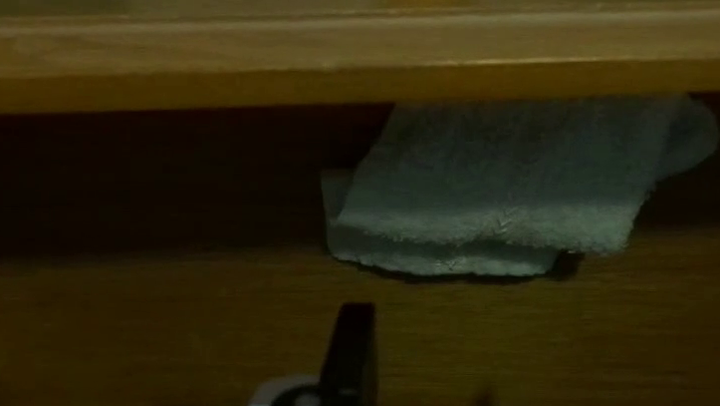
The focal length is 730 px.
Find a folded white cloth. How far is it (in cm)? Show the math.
Pixel: (504, 179)
Endpoints: (322, 197), (659, 183)
Apparent span = sqrt((659 - 322)^2 + (197 - 183)^2) = 337 px
True span: about 15.0 cm
Distance from the camera = focal length * true span / apparent span = 730 * 15.0 / 337 = 32.5 cm
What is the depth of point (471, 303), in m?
0.390
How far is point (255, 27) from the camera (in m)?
0.202
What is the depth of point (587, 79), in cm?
20.0
